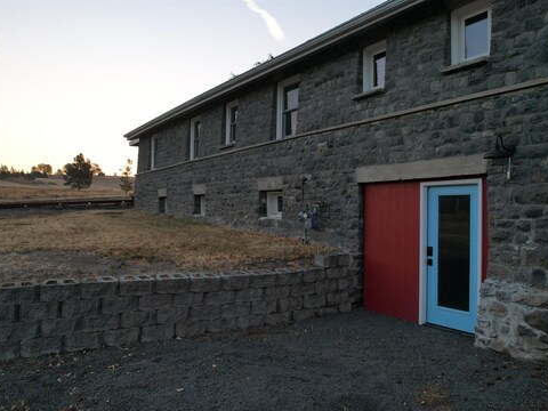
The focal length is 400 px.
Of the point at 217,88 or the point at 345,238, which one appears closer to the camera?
the point at 345,238

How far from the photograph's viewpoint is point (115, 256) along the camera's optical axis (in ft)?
27.2

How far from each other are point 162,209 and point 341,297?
42.4 ft

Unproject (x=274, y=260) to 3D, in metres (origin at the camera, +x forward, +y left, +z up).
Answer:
(7.80, -0.01, -1.08)

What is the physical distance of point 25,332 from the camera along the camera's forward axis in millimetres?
5028

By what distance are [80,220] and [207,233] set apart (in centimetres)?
715

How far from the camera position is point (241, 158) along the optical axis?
12378mm

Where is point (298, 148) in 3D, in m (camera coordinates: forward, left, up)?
(9.84, -0.61, 1.39)

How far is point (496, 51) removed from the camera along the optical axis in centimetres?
581

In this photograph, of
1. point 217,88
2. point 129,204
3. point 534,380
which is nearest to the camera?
point 534,380

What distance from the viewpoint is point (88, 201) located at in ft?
85.7

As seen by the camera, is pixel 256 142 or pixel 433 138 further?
pixel 256 142

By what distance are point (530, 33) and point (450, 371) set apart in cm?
466

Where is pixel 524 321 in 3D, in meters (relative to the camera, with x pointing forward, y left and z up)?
(5.15, -3.27, -1.51)

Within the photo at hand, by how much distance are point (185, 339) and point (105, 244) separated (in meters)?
4.75

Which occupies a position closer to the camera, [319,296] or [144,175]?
[319,296]

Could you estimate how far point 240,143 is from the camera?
12465 mm

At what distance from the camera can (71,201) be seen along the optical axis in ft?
84.4

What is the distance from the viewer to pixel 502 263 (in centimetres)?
555

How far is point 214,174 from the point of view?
546 inches

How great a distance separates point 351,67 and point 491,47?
302cm

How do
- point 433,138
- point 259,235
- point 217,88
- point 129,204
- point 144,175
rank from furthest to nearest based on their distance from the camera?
point 129,204
point 144,175
point 217,88
point 259,235
point 433,138

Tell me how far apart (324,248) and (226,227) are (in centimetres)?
494
